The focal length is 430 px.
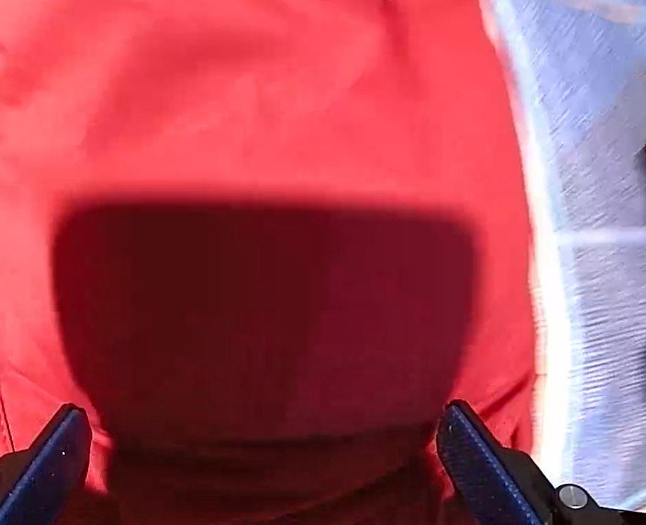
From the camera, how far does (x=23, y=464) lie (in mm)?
69

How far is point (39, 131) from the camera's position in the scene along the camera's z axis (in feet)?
0.42

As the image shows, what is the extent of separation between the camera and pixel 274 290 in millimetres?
142

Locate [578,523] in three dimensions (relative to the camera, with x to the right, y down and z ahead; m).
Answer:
(0.049, 0.046, 0.057)

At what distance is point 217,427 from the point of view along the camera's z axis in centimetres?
13.7

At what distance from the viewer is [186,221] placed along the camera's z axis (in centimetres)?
13.8

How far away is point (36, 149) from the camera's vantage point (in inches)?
5.09

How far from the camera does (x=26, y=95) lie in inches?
5.09

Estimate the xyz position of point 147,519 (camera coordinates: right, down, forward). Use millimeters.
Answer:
(-60, 93, 125)

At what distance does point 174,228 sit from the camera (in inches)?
5.41

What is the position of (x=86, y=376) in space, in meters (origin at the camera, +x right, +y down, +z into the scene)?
(-0.082, 0.039, 0.130)

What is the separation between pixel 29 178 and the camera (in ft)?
0.42
